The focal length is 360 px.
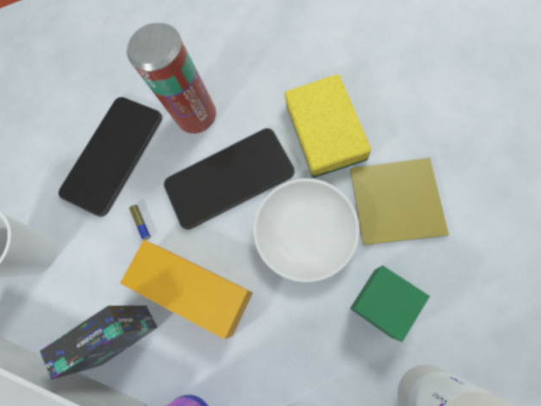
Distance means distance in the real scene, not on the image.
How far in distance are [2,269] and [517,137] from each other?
56.1 cm

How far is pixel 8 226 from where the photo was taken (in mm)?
354

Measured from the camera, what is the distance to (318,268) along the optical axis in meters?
0.376

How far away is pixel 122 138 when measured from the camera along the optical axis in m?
0.451

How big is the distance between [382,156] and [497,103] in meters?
0.147

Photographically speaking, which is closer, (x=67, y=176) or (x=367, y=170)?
(x=367, y=170)

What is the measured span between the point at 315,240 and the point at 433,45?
287mm

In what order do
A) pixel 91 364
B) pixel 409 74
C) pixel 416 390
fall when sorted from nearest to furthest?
pixel 416 390, pixel 91 364, pixel 409 74

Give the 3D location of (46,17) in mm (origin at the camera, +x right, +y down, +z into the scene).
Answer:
(-336, -278, 535)

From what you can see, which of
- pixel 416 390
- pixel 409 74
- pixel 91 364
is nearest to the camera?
pixel 416 390

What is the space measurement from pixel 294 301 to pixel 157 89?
0.851 feet

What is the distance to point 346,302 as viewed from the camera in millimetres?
374

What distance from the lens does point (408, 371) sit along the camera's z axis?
0.347m

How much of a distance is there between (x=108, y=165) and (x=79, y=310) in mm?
173

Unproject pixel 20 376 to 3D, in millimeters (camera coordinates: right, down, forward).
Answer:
(-232, 162, 332)

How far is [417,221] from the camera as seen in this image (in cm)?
38.3

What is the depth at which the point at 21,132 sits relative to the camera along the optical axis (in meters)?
0.482

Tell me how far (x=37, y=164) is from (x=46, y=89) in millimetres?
113

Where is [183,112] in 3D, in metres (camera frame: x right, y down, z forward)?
(-0.096, -0.101, 0.396)

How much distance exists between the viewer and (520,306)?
353 mm

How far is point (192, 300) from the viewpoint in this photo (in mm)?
356

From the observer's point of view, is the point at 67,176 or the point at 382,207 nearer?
the point at 382,207
